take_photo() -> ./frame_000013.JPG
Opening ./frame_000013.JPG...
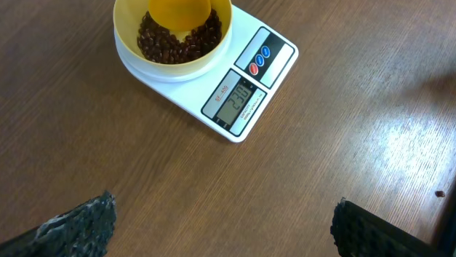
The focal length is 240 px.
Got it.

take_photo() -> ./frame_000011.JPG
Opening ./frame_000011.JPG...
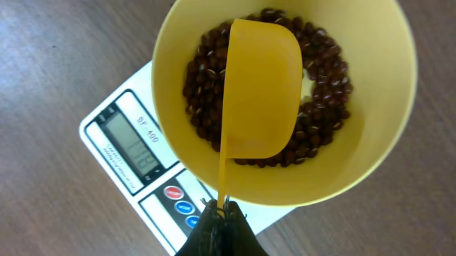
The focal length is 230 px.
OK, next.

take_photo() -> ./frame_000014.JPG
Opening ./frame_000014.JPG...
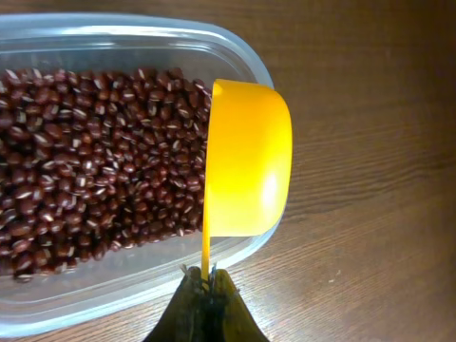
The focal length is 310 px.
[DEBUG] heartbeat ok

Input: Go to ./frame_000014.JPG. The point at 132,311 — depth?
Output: 0.197 m
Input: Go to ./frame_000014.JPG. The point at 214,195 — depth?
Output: 0.098 m
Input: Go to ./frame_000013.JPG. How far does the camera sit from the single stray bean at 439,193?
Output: 0.289 m
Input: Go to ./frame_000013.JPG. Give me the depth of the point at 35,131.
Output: 0.292 m
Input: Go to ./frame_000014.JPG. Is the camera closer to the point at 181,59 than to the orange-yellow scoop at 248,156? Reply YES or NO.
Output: NO
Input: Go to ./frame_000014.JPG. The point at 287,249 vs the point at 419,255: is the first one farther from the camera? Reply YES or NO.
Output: NO
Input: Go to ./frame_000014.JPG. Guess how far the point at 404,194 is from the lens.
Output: 0.344 m
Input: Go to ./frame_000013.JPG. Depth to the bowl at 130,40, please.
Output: 0.256 m
